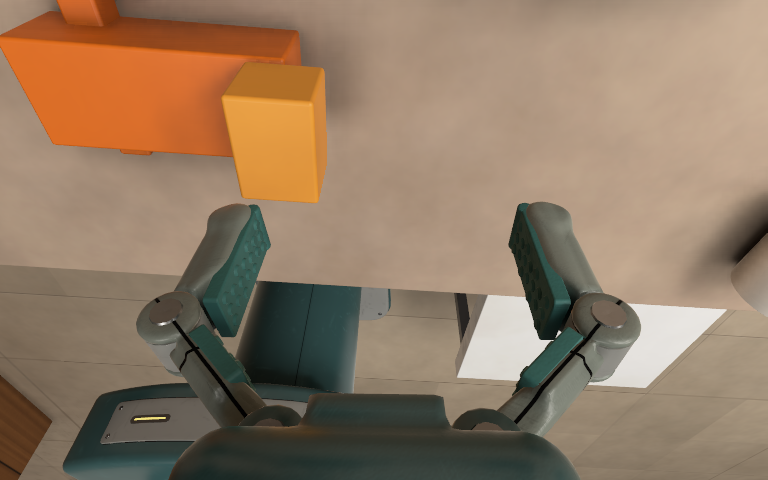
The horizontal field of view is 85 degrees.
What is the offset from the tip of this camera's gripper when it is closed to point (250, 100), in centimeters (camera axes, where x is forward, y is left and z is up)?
(5.8, 5.8, 5.4)

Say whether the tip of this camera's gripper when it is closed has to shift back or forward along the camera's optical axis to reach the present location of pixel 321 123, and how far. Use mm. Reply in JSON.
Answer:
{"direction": "forward", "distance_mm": 88}

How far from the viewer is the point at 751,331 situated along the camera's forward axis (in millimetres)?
1639

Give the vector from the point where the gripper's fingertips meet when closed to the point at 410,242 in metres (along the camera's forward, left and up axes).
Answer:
(0.232, -0.021, -0.007)

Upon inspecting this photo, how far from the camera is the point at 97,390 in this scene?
2.121m

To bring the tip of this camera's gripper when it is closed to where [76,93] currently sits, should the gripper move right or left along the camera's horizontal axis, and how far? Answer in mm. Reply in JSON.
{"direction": "left", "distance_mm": 163}

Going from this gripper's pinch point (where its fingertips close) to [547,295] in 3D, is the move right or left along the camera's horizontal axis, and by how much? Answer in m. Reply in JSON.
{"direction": "right", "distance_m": 0.035}

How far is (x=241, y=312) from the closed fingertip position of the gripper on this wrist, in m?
0.046

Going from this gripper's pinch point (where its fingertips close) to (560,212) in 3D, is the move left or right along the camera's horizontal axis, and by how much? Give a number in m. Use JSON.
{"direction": "right", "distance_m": 0.044}

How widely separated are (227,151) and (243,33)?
0.211ft

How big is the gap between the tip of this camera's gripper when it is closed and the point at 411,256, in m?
0.245

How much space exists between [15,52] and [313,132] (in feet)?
0.516

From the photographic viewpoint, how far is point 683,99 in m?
0.261

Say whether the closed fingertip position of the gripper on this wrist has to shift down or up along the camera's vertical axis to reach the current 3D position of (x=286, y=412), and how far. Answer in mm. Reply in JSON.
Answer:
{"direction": "down", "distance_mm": 35}

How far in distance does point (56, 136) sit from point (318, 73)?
16.1 centimetres

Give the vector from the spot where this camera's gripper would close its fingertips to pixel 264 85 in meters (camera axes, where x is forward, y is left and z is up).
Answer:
(0.067, 0.055, 0.064)

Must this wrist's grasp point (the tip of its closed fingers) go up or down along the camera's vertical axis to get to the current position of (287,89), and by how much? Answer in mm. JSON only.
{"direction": "up", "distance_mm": 62}

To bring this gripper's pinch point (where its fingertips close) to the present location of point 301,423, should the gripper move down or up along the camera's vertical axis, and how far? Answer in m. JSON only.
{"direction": "down", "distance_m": 0.033}

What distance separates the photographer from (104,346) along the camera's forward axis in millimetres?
1830

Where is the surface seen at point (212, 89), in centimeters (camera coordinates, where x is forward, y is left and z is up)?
(21.7, 8.9, 7.8)
